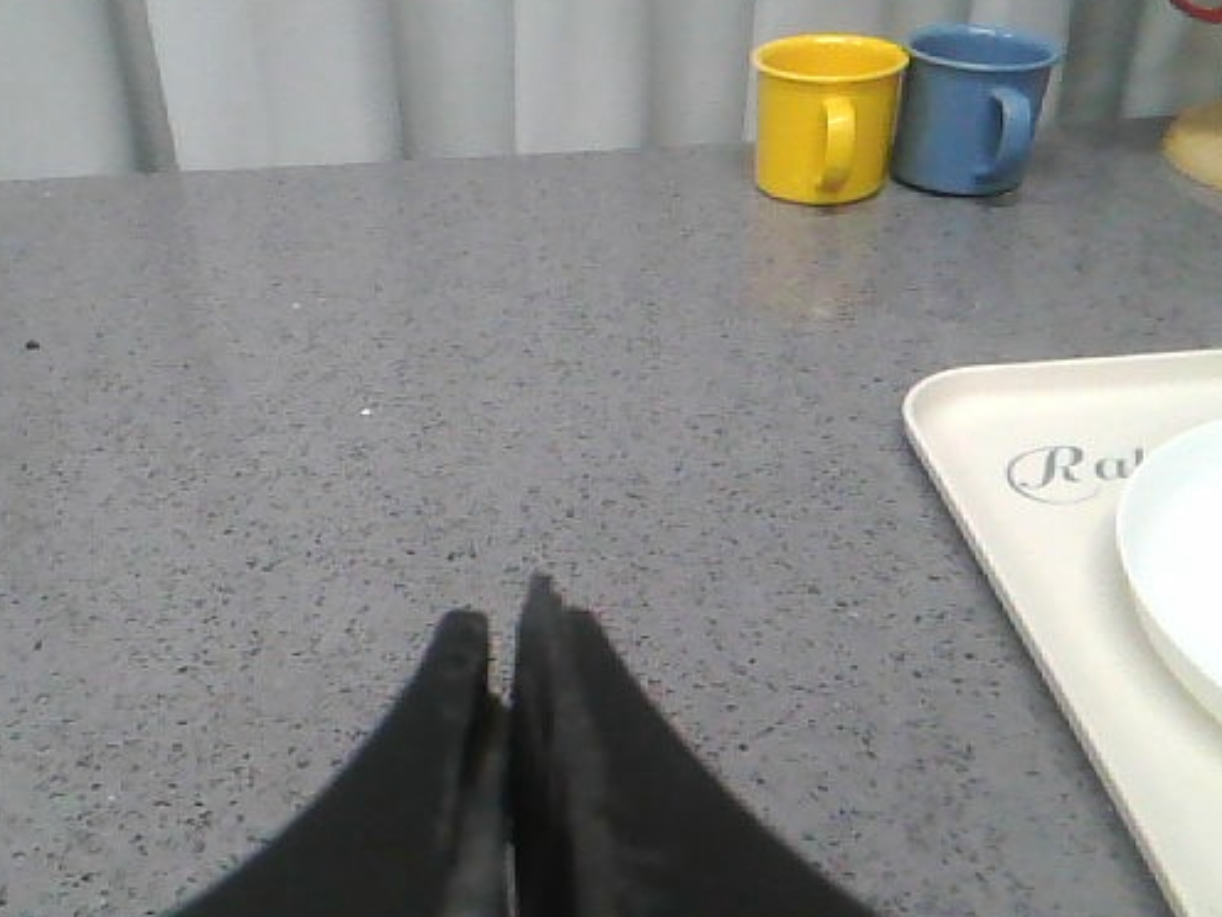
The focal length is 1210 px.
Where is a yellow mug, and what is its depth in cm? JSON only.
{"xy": [826, 82], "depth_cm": 58.3}
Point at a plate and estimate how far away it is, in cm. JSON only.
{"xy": [1215, 511], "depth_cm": 37.8}
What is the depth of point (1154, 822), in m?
0.281
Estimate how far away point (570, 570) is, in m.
0.382
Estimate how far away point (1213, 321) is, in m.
0.503
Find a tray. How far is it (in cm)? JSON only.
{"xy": [1028, 449], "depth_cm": 42.4}
